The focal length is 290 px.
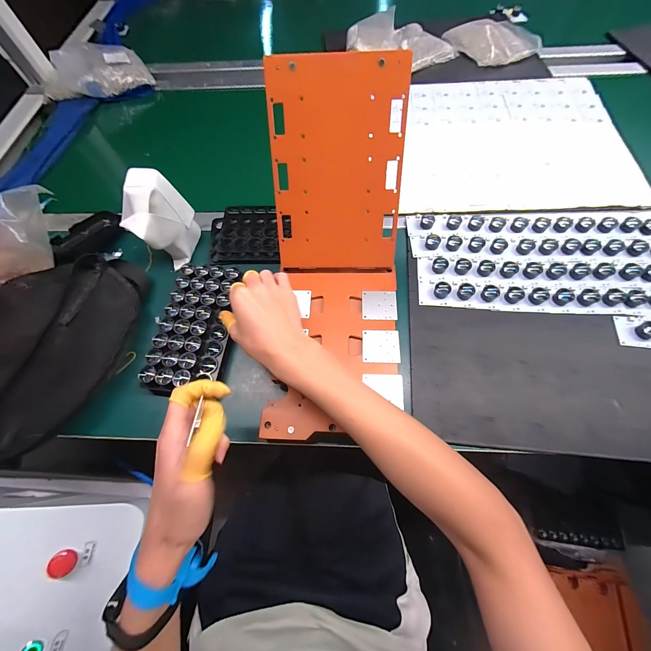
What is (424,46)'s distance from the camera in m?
0.67

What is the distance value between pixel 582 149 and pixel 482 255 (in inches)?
12.35

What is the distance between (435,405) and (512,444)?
0.309 ft

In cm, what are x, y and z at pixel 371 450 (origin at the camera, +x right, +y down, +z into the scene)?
(4.3, 11.8, 27.3)

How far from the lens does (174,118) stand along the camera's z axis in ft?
2.53

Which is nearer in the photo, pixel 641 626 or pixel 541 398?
pixel 541 398

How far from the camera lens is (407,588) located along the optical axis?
419 millimetres

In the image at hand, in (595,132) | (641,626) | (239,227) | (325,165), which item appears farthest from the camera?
(641,626)

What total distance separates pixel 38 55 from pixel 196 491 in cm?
109.1

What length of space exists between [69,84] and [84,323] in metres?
0.63

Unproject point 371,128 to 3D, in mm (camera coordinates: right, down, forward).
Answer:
(54, -230, 338)

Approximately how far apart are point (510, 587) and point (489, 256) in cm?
40.1

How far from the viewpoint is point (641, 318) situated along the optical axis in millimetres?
397

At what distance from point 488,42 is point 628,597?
4.188ft

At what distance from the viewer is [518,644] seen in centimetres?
20.5

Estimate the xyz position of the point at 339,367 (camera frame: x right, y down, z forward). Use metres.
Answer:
(0.014, 0.043, 0.300)

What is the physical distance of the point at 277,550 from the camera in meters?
0.44

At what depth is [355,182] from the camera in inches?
14.36

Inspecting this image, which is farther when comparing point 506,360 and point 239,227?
point 239,227

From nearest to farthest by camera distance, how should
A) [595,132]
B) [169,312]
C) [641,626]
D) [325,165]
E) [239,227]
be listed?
[325,165], [169,312], [239,227], [595,132], [641,626]

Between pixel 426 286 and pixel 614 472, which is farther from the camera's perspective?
pixel 614 472

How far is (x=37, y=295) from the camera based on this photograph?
432mm

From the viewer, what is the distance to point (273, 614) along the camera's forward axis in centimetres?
39.2
